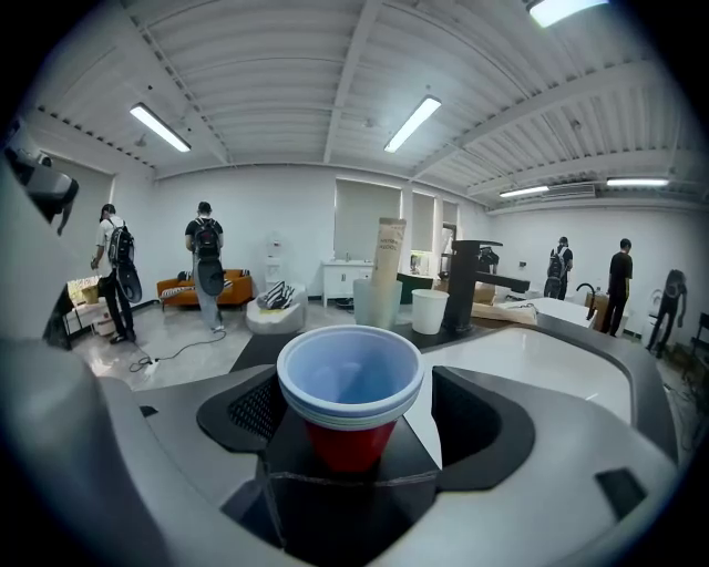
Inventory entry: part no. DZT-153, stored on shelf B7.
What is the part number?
The part number is DZT-153.
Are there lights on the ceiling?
Yes, there are lit lights on the ceiling.
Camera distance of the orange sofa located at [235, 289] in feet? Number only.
7.6
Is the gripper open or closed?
Closed around the stacked cups
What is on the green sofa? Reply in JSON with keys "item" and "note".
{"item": "striped black-and-white cushion or fabric", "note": "The sofa is orange, not green."}
